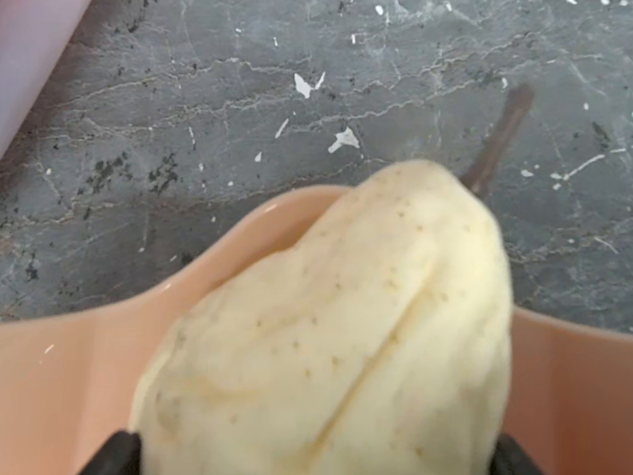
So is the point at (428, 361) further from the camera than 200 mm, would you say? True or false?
False.
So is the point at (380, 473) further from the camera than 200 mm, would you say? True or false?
False.
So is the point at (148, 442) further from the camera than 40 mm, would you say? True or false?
True.
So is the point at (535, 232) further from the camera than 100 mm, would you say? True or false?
True.
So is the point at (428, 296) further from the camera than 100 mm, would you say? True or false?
False.
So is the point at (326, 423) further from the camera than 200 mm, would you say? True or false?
False.
